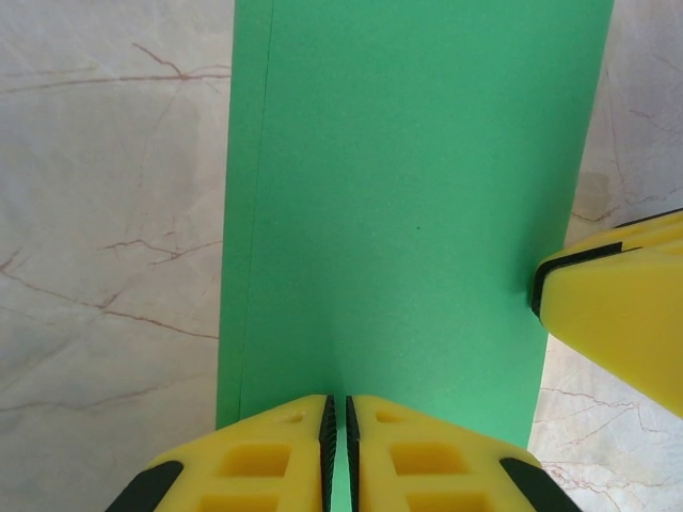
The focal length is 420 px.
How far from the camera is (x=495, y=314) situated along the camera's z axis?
113mm

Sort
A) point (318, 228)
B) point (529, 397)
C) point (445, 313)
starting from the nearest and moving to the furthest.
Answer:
point (318, 228)
point (445, 313)
point (529, 397)

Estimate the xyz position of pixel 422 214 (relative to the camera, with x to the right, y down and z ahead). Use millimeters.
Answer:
(20, -10, 95)

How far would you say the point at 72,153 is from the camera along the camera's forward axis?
6.2cm

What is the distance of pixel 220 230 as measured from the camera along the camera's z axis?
0.07 metres

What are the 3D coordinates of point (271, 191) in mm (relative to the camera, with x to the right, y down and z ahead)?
(-12, -12, 77)

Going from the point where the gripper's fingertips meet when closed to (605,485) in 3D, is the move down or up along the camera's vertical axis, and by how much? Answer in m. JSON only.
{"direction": "down", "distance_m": 0.057}

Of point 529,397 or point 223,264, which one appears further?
point 529,397

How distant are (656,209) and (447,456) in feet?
0.42

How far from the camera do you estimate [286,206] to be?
0.259ft

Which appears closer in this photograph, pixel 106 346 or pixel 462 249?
pixel 106 346

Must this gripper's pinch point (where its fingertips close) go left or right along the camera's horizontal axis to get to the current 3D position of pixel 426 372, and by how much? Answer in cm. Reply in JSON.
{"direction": "right", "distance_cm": 2.2}

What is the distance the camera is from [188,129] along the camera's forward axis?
0.07 metres

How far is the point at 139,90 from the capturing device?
0.211ft

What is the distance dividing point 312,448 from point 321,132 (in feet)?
0.18

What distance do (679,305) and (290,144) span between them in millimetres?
78

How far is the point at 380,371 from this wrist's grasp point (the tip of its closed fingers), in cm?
1.4

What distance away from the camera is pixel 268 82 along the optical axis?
73 millimetres

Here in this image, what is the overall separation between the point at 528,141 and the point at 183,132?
0.274ft

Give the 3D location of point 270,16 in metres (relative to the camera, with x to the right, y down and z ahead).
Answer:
(-0.011, -0.041, 0.071)

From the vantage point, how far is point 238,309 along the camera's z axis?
0.259 feet

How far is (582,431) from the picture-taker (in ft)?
0.49

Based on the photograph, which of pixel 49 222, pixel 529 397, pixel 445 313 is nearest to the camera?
pixel 49 222

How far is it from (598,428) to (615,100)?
0.12m

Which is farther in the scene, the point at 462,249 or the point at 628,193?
the point at 628,193

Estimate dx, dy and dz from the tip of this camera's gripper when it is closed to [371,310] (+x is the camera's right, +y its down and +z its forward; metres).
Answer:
(0.007, -0.023, 0.001)

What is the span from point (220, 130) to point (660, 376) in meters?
0.09
